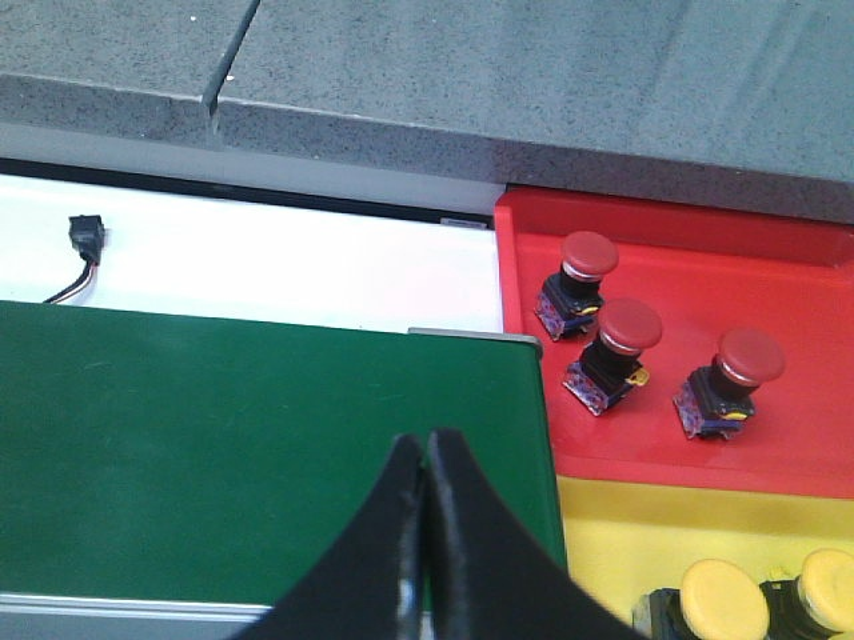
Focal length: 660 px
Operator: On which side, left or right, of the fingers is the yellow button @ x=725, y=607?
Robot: Going by the photo, right.
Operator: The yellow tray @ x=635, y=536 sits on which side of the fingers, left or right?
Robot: My answer: right.
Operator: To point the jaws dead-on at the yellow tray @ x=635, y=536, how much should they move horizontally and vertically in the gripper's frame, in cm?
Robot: You'd move 11.7 centimetres right and 18.6 centimetres down.
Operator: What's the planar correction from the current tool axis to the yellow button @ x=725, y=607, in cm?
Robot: You'd move 12.5 centimetres right and 14.9 centimetres down.
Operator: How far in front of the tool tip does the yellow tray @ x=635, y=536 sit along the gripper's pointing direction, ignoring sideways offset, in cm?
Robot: The yellow tray @ x=635, y=536: 21.1 centimetres.
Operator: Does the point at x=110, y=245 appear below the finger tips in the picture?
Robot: No.
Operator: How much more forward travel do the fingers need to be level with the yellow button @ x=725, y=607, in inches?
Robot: I'd say 4.8 inches.
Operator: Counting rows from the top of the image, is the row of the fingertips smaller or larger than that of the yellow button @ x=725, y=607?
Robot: The row number is smaller for the fingertips.
